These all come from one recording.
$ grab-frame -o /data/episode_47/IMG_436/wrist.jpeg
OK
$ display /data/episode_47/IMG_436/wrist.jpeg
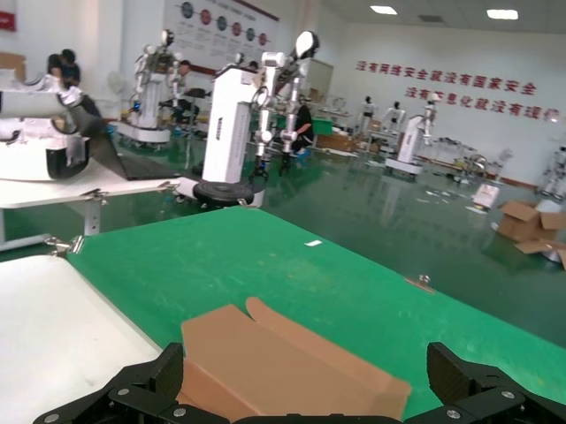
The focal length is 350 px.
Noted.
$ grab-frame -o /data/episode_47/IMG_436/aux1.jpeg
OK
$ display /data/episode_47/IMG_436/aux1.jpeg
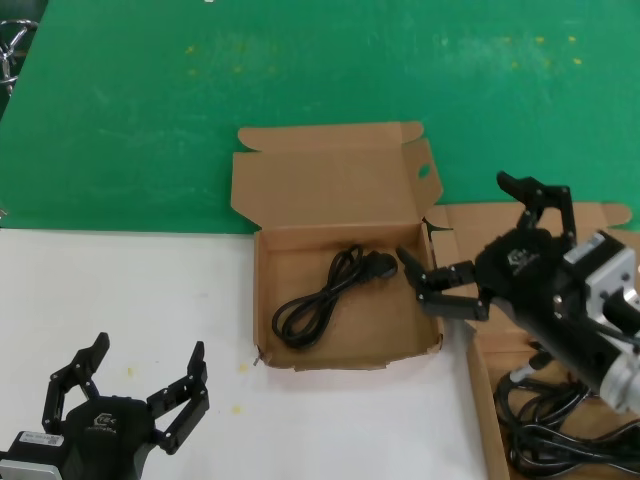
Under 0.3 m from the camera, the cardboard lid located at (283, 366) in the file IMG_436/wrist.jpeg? no
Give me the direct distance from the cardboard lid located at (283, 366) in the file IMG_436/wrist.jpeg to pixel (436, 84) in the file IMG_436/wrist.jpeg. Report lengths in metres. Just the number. 6.71
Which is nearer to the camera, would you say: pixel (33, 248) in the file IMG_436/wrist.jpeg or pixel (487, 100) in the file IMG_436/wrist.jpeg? pixel (33, 248) in the file IMG_436/wrist.jpeg
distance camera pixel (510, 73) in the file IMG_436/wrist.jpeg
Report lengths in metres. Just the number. 5.48
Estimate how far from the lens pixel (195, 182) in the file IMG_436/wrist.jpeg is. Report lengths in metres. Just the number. 2.85
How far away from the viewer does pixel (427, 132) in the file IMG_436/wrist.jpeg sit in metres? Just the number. 5.27
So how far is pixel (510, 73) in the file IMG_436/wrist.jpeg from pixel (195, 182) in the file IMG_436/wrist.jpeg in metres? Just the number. 5.46
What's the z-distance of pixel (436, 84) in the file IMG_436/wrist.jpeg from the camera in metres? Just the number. 6.11
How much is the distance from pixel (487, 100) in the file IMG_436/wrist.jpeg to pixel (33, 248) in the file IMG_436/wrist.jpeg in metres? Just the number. 6.40
